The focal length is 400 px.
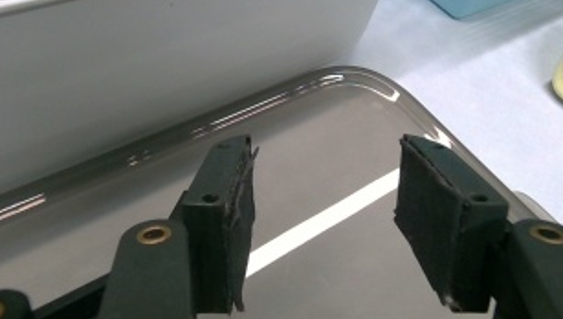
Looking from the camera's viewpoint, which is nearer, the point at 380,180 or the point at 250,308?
the point at 250,308

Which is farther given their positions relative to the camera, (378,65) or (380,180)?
(378,65)

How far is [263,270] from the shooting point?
0.142 meters

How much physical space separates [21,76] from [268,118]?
0.098 metres

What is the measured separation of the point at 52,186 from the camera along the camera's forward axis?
147 millimetres

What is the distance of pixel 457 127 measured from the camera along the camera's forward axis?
19.3 centimetres

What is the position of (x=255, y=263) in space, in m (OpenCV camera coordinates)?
(-0.009, 0.037, 0.144)

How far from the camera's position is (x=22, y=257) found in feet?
0.444

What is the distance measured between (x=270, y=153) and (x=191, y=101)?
0.039 meters

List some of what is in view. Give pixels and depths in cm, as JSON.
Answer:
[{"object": "white divided organiser", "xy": [127, 43], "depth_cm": 11.9}, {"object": "shiny metal tray", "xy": [329, 145], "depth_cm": 17.6}]

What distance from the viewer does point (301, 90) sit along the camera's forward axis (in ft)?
0.622

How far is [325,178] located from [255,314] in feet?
0.198

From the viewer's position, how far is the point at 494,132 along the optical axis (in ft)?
0.637

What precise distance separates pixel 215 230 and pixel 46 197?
111mm

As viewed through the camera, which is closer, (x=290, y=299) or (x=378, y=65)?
(x=290, y=299)

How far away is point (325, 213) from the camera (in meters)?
0.157

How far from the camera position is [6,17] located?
0.093 meters

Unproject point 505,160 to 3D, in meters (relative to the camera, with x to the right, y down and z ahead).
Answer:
(0.105, 0.000, 0.185)
